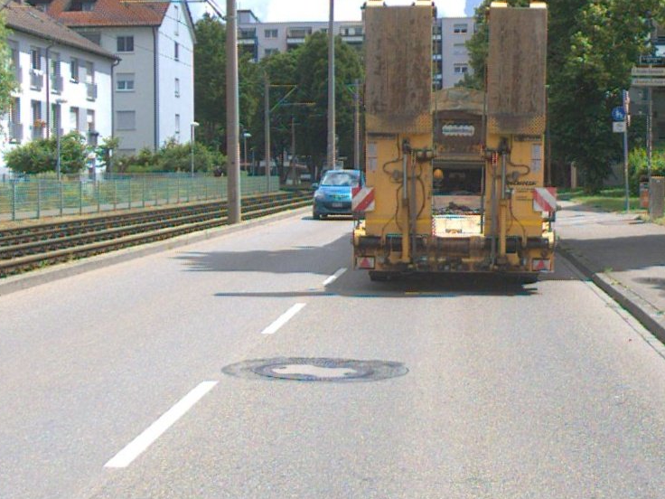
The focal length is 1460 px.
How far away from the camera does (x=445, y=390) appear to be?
33.4 feet

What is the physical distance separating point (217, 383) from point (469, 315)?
5.31m

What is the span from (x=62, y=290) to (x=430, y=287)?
4.62m

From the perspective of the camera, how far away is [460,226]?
60.0 feet

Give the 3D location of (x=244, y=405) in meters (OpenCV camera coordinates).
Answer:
(-0.56, 0.95, 9.51)

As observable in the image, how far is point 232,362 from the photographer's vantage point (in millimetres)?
11587

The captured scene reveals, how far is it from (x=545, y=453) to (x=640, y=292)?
363 inches

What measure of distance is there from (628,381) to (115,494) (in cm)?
487

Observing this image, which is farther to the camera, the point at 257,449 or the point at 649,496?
the point at 257,449

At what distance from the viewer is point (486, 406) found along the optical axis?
31.2 ft

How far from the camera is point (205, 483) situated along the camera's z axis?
282 inches

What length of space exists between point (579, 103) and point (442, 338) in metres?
59.4

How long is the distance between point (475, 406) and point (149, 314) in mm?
6385

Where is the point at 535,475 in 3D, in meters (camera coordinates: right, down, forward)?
(1.01, 1.07, 7.28)

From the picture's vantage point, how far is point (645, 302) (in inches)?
616

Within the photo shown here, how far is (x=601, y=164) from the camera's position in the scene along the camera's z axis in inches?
2784

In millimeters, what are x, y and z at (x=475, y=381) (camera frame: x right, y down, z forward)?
(1041, 911, 10608)

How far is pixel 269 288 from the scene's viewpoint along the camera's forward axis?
1864 centimetres

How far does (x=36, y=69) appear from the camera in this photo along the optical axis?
7913 centimetres
